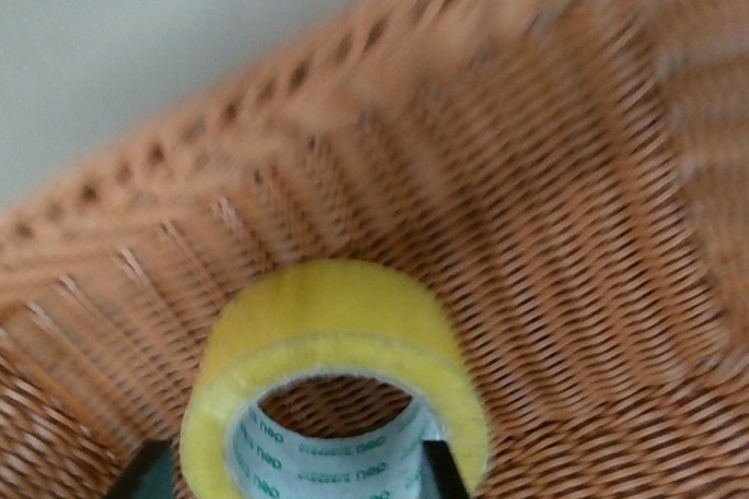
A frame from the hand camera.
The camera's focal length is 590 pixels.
Operator: You're looking through the wrist camera. How would you move to aim straight at the brown basket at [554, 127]?
Robot: 9 cm to the right, 10 cm up
Operator: Give the up/down error between the gripper's forward axis and the tape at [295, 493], measured in the wrist camera view.
Robot: 4 cm down
Operator: What forward distance along the tool axis separates the fingertips from the brown basket?
Robot: 6 cm
Operator: How far forward is the tape, measured from the fingertips along where the gripper points?
Robot: 7 cm
